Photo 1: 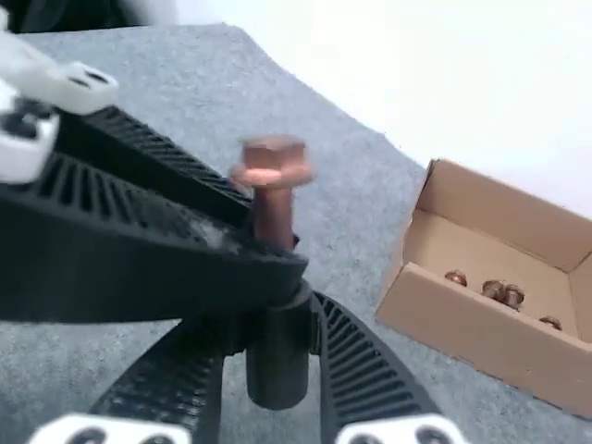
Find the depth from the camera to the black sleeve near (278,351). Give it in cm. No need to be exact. 12 centimeters.
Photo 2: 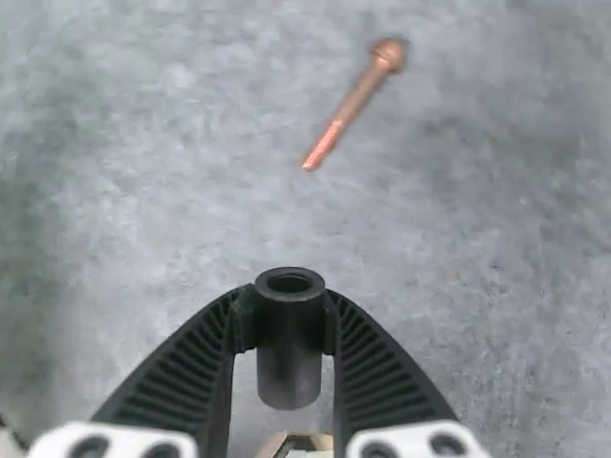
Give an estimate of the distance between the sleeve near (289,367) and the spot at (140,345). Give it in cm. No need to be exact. 17 centimeters.
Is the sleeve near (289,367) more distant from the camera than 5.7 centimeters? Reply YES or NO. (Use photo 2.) YES.
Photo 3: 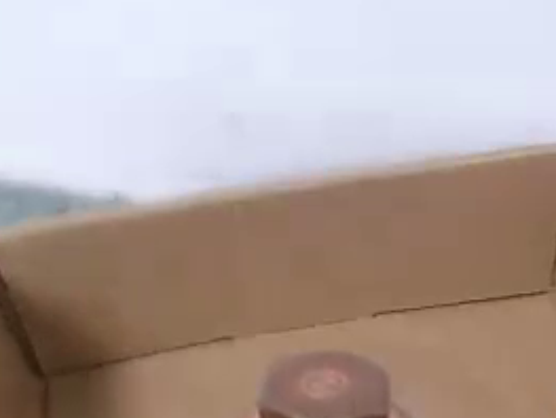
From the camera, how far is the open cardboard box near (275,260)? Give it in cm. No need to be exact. 32 centimeters.
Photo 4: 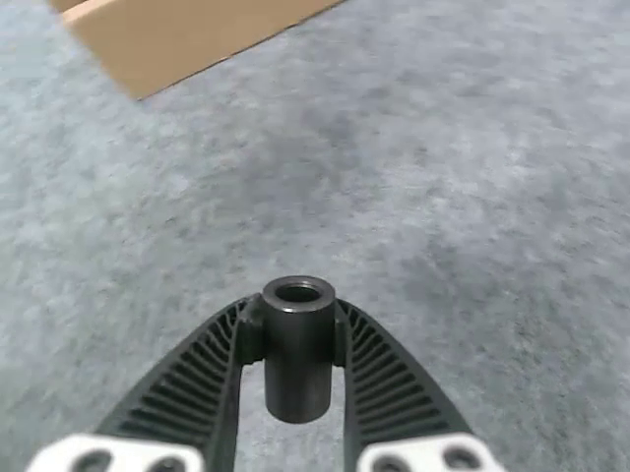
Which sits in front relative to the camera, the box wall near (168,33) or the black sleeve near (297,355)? The black sleeve.
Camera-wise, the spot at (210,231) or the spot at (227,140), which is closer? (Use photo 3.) The spot at (210,231).
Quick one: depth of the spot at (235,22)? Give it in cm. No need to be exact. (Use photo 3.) 34 centimeters.
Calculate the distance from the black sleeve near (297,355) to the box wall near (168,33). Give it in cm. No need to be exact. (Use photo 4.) 22 centimeters.
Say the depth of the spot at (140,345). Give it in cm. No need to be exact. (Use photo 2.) 25 centimeters.
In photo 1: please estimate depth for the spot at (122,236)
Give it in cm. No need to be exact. 7 centimeters.
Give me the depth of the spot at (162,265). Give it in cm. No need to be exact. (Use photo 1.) 7 centimeters.
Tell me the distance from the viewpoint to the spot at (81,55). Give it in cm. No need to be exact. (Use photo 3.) 37 centimeters.
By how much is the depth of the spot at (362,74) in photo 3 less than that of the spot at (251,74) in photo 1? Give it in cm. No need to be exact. 30 centimeters.
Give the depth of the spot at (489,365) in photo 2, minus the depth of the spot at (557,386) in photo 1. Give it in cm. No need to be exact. -7 centimeters.
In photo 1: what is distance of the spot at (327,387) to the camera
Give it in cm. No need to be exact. 9 centimeters.
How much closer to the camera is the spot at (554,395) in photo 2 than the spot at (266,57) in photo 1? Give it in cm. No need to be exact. 46 centimeters.
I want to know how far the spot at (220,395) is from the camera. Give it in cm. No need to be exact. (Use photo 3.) 33 centimeters.
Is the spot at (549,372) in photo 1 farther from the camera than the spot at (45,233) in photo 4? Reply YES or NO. YES.
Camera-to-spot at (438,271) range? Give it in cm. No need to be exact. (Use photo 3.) 33 centimeters.
